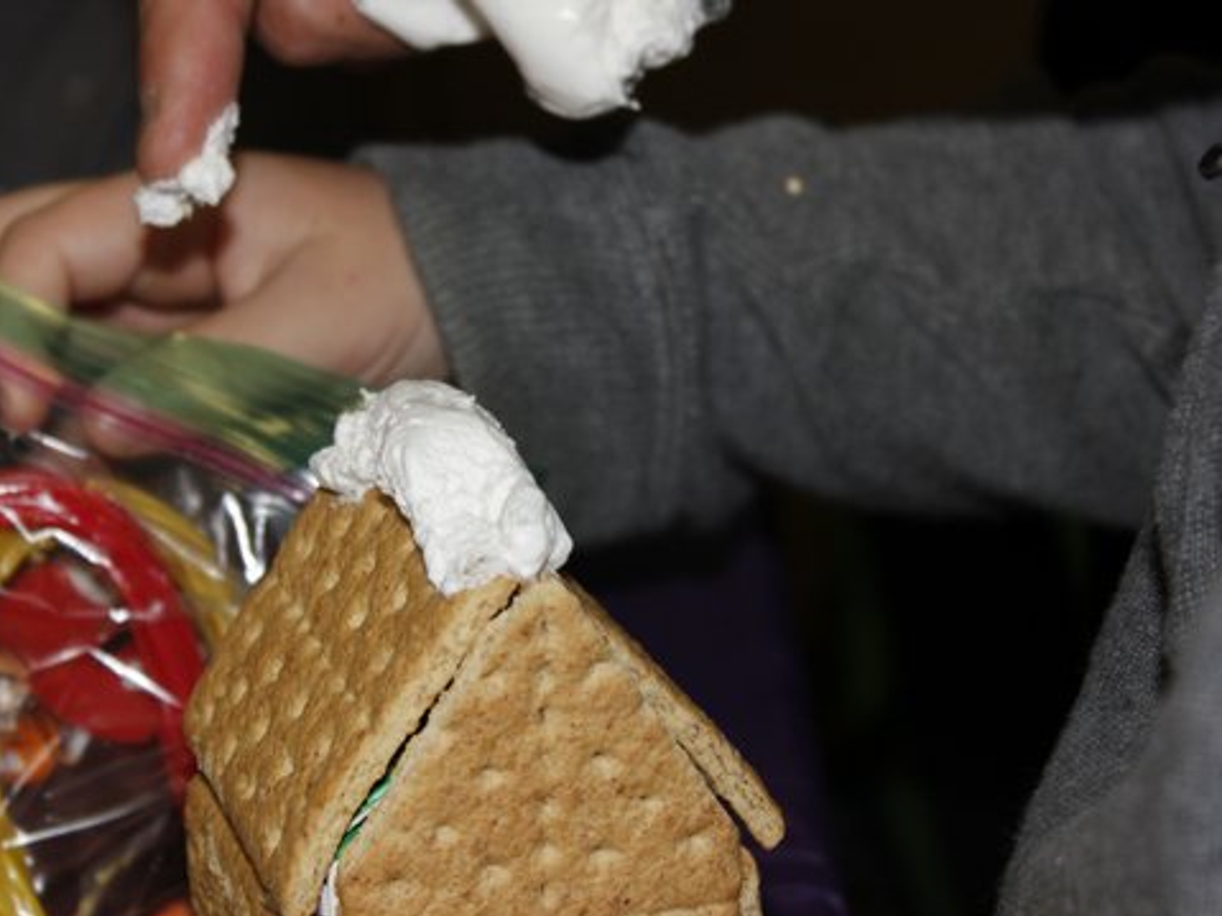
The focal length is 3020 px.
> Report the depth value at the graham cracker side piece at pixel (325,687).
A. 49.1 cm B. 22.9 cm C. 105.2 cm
A
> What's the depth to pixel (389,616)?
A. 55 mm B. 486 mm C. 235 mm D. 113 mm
B
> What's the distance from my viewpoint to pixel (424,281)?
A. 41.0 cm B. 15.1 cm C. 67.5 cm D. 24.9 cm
C
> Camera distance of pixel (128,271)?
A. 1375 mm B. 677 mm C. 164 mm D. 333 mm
B
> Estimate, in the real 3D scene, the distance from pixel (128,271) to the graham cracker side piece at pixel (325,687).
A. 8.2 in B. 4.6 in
A
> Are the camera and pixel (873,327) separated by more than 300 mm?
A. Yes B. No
A
